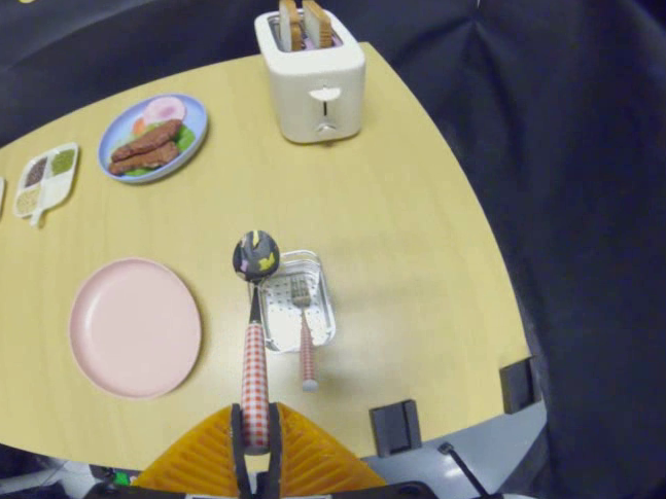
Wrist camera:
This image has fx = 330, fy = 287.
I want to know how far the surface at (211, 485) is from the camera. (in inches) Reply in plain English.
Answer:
About 2.6 in.
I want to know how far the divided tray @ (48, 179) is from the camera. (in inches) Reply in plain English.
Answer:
About 16.8 in.
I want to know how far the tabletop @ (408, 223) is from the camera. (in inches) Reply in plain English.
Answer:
About 17.3 in.
